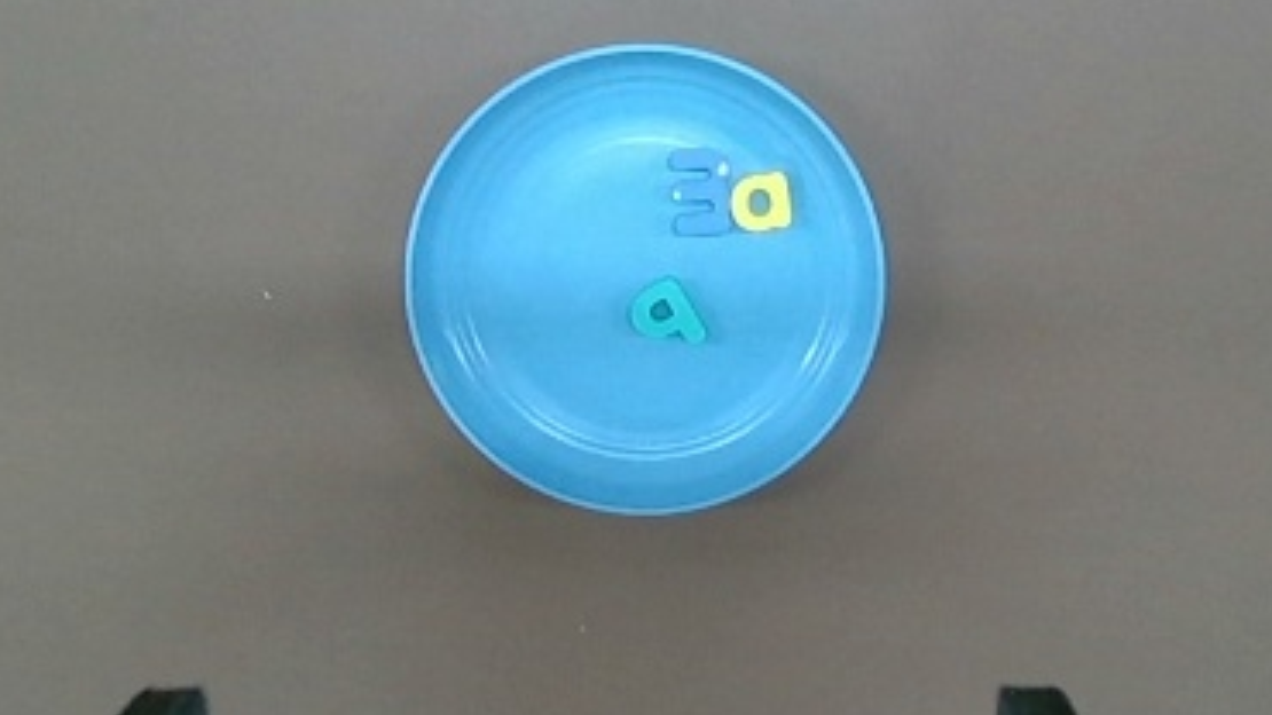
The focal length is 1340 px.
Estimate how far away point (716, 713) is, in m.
0.604
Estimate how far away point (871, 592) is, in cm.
59.8
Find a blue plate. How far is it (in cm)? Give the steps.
Pixel: (527, 355)
Edge pixels: (403, 280), (885, 280)
Span in pixels = 885 - 403 = 482 px
Physical span ~ 19.9 cm
Depth = focal length * physical span / span in pixels = 1340 * 19.9 / 482 = 55.3 cm
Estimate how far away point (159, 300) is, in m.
0.571
